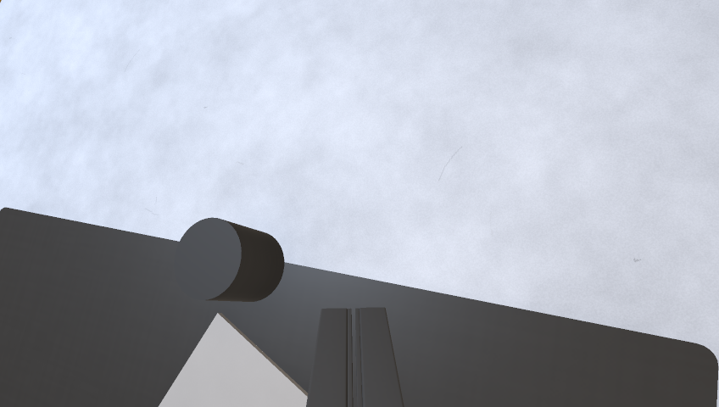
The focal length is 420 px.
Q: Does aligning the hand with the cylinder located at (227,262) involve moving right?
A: nope
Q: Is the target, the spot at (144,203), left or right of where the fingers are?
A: Going by the photo, left.
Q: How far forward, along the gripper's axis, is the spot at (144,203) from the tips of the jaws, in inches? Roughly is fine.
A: Roughly 9 in ahead of the tips.
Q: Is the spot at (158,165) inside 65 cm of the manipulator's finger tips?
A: yep
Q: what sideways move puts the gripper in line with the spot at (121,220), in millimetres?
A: 186 mm to the left or so.
